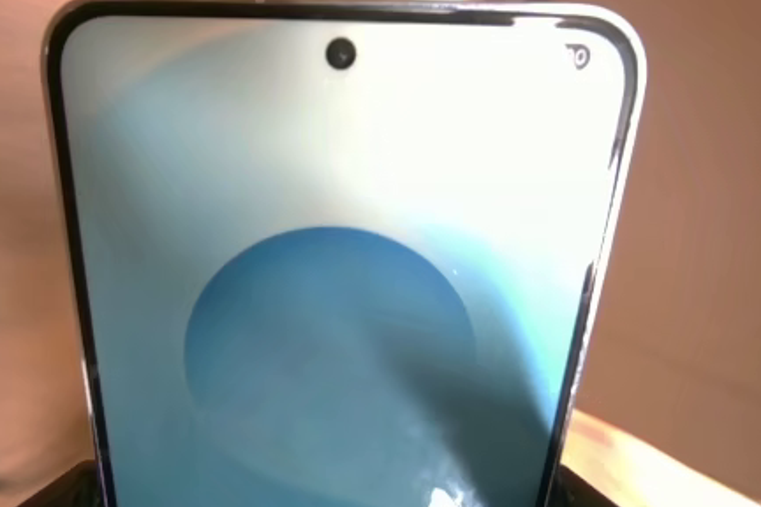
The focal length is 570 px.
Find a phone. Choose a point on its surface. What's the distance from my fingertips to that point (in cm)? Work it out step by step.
Where the fingertips would meet: pixel (317, 490), depth: about 9.5 cm
Phone: pixel (344, 161), depth: about 7.2 cm
Forward = object depth - fingertip depth = 7.2 - 9.5 = -2.3 cm
Right of the fingertips: about 0.4 cm
Down from the fingertips: about -5.0 cm
Distance = sqrt(forward^2 + right^2 + down^2) = sqrt((-2.3)^2 + 0.4^2 + (-5.0)^2) = 5.5 cm
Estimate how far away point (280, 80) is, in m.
0.069
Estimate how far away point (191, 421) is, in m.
0.085
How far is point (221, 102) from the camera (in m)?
0.070
